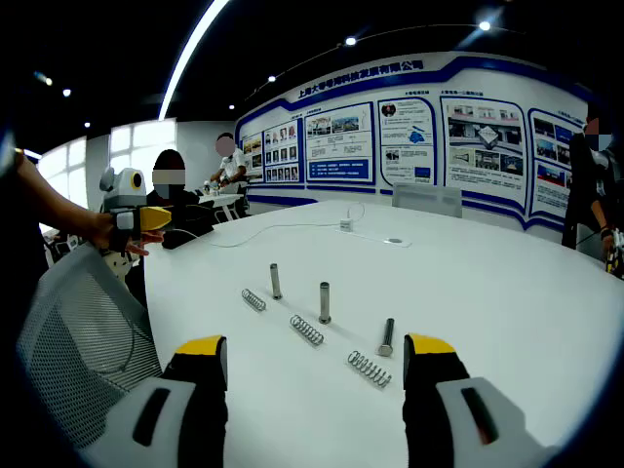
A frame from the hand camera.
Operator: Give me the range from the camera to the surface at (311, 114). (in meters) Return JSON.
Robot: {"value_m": 2.669}
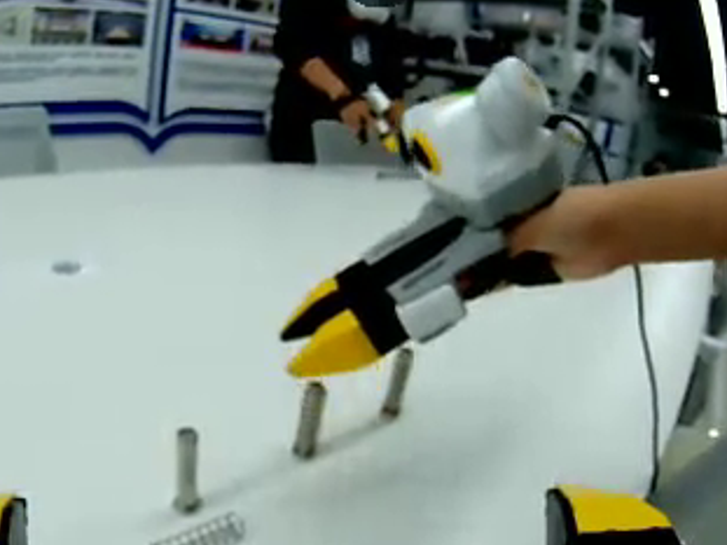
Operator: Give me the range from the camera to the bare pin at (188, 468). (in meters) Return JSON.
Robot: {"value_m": 0.240}
